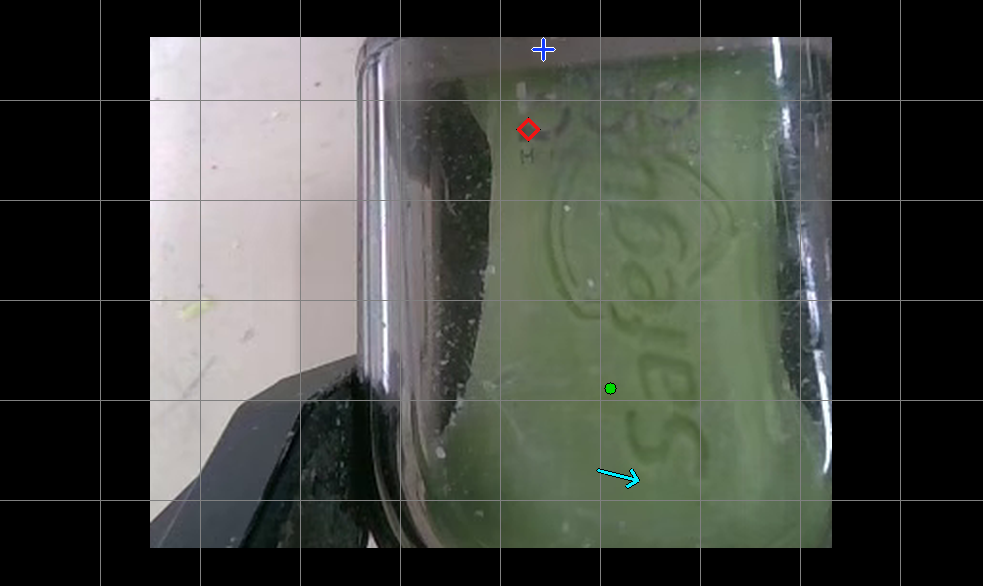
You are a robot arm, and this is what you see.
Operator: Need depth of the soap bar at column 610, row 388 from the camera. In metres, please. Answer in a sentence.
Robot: The z-distance from the camera to the soap bar at column 610, row 388 is 0.080 m.
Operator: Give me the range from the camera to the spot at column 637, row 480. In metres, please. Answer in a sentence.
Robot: In camera coordinates, the spot at column 637, row 480 has a depth of 0.078 m.
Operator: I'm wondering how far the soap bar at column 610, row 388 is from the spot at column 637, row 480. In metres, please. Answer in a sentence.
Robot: The actual distance between the spot at column 637, row 480 and the soap bar at column 610, row 388 is close to 0.010 m.
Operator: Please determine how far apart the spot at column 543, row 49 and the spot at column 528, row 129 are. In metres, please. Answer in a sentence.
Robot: Taking depth into account, the spot at column 543, row 49 and the spot at column 528, row 129 are 0.010 m apart.
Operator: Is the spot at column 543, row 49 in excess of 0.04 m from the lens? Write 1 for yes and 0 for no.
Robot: 1
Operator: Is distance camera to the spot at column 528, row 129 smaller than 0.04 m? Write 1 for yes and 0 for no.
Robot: 0
